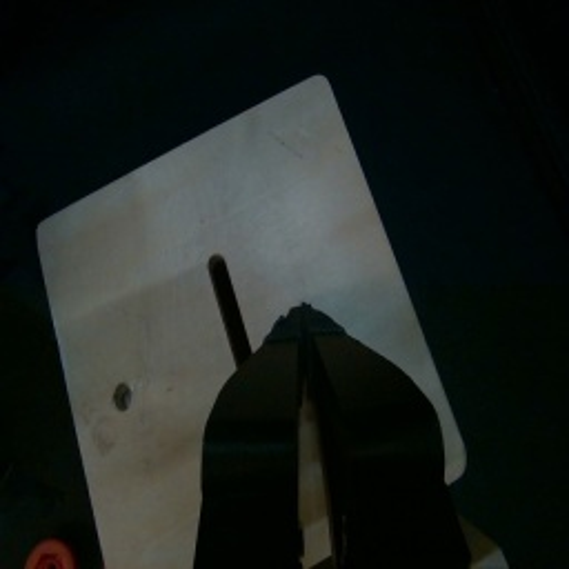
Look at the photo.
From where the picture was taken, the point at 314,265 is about 15.7 cm away.
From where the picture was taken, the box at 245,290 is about 15.6 cm away.
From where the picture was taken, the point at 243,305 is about 15.5 cm away.
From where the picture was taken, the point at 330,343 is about 10.9 cm away.
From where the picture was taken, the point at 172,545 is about 13.9 cm away.
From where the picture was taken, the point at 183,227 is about 16.3 cm away.
